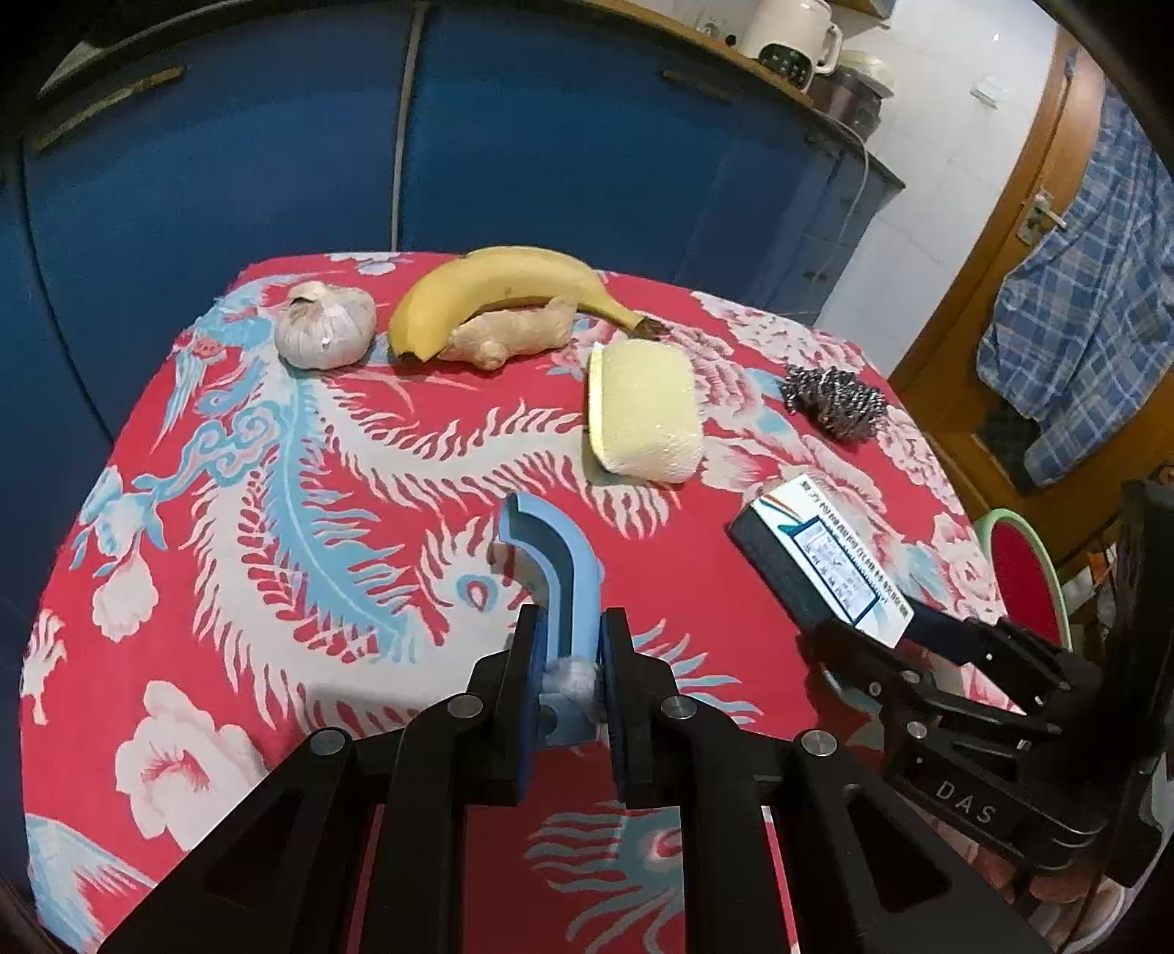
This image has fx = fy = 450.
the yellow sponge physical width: 0.051 m
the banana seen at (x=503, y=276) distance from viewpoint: 0.234 m
